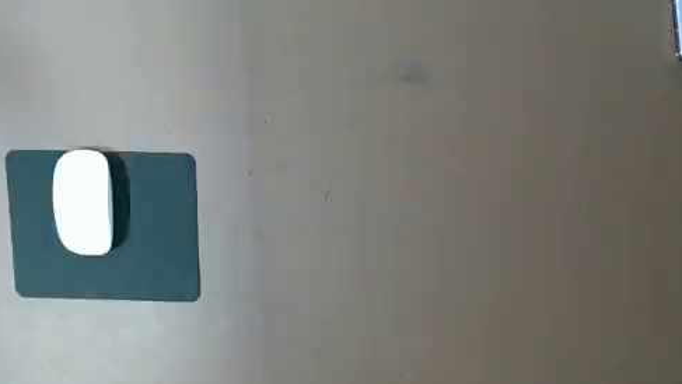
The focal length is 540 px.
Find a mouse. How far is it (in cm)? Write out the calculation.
Position in the image: (86, 201)
Opposite edges: (82, 149), (82, 255)
Apparent span = 255 - 149 = 106 px
Actual span: about 11.4 cm
Depth = focal length * actual span / apparent span = 540 * 11.4 / 106 = 58.1 cm
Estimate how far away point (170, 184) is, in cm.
58.3
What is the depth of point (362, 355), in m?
0.603
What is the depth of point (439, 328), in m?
0.596
